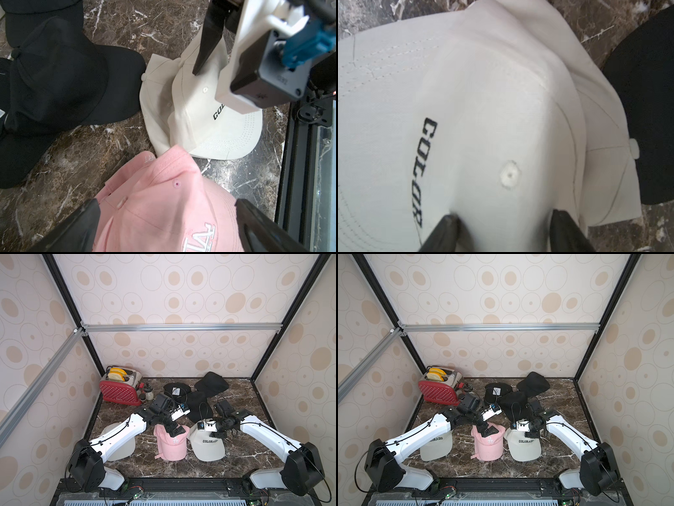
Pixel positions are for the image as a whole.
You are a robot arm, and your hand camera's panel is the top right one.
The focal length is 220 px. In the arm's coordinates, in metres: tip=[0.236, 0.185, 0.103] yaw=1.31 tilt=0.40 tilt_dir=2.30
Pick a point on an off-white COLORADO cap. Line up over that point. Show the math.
Off-white COLORADO cap: pixel (356, 141)
Going straight down, the gripper lands at: (506, 223)
Error right in the image ~ -0.089 m
Error up in the image ~ 0.015 m
Image right, in the arm's axes = (cos(yaw), sin(yaw)) = (cos(1.31), sin(1.31)) = (0.258, 0.966)
Image up, in the arm's axes = (-sin(yaw), cos(yaw)) = (-0.966, 0.258)
Move = error right * image right + error up * image up = -0.089 * (0.258, 0.966) + 0.015 * (-0.966, 0.258) = (-0.037, -0.082) m
New position = tip + move = (0.236, 0.185) + (-0.037, -0.082) = (0.199, 0.103) m
Length of the move = sqrt((-0.037)**2 + (-0.082)**2) = 0.090 m
Lined up to begin with (within 0.02 m)? 0.090 >= 0.02, so no
